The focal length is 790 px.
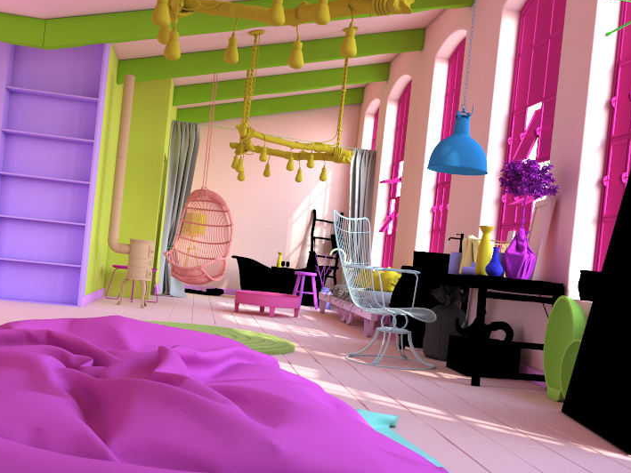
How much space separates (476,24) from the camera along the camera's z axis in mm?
8707

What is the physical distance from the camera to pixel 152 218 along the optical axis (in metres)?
11.3

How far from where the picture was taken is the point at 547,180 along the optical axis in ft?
19.3

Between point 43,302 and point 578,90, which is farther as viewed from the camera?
point 43,302

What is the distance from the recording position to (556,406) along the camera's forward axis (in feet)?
16.7

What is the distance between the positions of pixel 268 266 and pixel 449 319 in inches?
310

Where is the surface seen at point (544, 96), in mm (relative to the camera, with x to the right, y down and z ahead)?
(2102, -1288, 7207)

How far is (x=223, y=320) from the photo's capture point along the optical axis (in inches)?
357

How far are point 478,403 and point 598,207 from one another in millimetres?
1951

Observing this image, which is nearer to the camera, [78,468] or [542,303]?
[78,468]

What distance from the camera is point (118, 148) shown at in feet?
32.2

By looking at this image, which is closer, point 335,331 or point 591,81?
point 591,81

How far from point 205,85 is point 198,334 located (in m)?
9.72

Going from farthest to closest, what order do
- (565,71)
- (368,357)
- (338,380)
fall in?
(368,357) → (565,71) → (338,380)

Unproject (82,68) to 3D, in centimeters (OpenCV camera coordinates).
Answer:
(-265, -191, 925)

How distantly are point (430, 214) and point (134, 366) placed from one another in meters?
8.14

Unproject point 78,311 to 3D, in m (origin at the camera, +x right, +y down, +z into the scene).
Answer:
(-2.49, 0.80, 8.43)

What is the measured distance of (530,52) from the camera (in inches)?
301

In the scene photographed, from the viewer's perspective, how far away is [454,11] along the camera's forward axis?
9.61 meters

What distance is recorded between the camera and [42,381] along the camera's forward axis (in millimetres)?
2115

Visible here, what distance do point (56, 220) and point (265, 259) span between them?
241 inches

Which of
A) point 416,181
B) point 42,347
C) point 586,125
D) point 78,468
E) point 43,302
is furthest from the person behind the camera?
point 416,181

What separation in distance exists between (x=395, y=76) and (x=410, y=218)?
2911 millimetres
